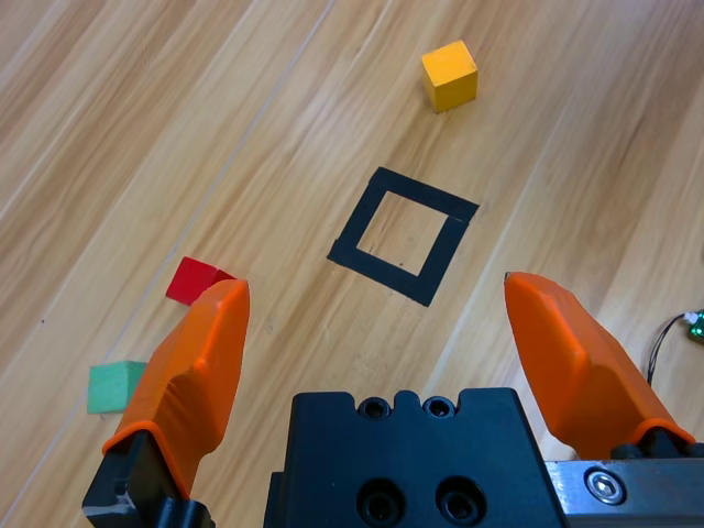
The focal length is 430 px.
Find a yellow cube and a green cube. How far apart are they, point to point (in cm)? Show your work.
Yellow cube: at (451, 76), depth ≈ 38.0 cm
Green cube: at (113, 384), depth ≈ 36.7 cm
Offset across the image ≈ 39.6 cm
Depth offset = 38.0 - 36.7 = 1.3 cm
Distance = sqrt(offset across the image^2 + depth offset^2) = sqrt(39.6^2 + 1.3^2) = 39.6 cm
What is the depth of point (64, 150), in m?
0.528
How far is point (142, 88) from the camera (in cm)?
52.6
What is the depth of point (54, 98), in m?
0.561
